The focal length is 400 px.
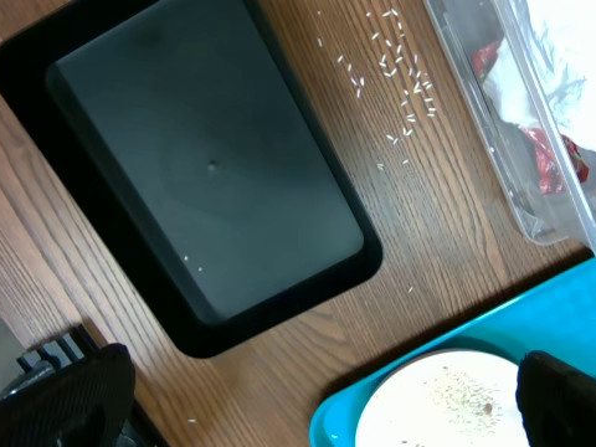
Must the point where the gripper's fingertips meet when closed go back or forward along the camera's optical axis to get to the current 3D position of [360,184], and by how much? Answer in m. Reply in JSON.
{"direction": "forward", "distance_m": 0.243}

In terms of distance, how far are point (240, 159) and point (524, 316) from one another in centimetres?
29.3

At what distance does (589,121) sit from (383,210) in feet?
0.56

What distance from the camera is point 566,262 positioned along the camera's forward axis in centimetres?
34.9

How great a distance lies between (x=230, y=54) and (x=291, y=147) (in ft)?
0.28

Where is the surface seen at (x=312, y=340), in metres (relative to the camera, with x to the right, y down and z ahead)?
(0.014, 0.108, 0.372)

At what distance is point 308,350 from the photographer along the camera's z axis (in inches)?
14.74

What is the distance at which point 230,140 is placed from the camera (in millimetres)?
331

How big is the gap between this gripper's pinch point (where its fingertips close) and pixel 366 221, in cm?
25.7

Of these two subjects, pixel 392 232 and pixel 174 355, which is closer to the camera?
pixel 392 232

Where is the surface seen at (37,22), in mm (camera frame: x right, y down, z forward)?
(-182, -141, 295)

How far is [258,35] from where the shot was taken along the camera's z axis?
0.31 metres

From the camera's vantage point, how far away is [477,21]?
0.30m

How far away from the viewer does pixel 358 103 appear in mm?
323

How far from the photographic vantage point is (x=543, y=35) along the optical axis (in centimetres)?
25.6

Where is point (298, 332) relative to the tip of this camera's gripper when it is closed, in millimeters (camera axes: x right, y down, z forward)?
(-5, 66, 275)

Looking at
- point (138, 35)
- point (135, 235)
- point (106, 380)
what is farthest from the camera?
point (135, 235)

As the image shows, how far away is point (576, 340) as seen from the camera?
362mm

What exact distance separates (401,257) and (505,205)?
102mm

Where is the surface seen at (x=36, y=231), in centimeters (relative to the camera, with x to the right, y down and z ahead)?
(-21.9, 0.7, 35.4)

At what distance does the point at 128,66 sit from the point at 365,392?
34.9 cm

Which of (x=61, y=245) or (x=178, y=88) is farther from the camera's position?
(x=61, y=245)

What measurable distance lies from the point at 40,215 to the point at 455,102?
1.168ft

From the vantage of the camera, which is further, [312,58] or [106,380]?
[312,58]

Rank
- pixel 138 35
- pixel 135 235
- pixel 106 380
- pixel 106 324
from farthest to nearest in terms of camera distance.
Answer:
pixel 106 324 > pixel 135 235 > pixel 138 35 > pixel 106 380

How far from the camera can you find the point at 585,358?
1.201ft

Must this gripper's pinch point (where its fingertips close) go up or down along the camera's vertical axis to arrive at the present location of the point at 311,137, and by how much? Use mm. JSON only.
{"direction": "up", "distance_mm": 104}
